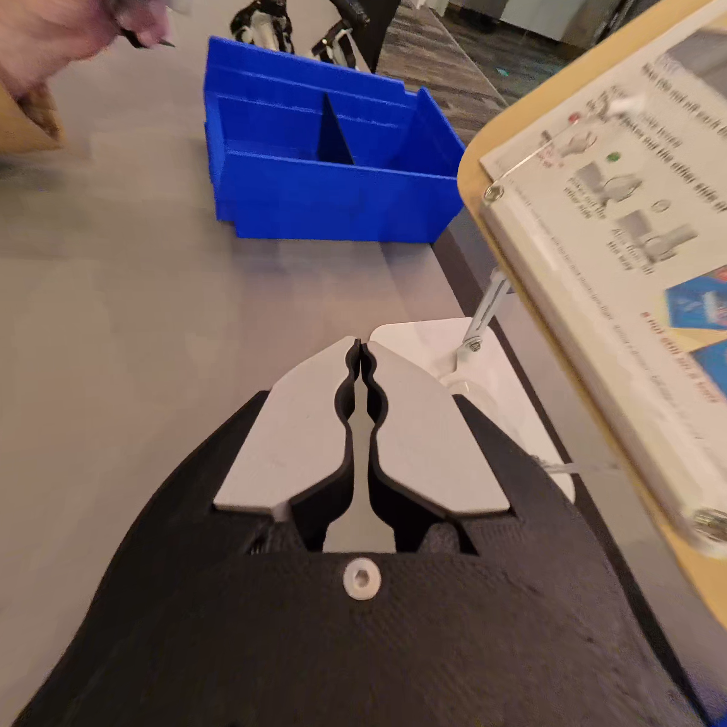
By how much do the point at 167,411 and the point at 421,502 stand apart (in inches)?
9.73

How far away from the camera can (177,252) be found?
1.048ft

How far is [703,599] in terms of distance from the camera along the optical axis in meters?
0.130

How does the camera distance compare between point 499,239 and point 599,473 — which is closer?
point 499,239

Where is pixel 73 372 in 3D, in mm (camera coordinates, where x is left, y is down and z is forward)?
(226, 7, 242)

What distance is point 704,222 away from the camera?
6.11 inches

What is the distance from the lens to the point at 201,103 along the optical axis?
447mm

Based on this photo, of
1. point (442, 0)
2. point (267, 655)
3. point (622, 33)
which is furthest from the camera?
point (442, 0)

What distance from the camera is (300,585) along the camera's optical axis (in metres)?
0.050

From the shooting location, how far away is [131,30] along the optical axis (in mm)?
249

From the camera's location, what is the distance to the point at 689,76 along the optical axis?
6.82 inches

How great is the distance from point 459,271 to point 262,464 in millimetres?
420

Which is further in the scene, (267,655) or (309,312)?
(309,312)

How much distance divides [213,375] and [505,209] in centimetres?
25.3

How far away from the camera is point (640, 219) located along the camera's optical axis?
6.63 inches

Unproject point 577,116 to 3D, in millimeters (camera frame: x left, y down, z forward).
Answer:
(-137, -158, 198)

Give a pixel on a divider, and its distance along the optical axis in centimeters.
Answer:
(332, 190), 31.8 centimeters

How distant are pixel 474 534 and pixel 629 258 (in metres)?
0.184
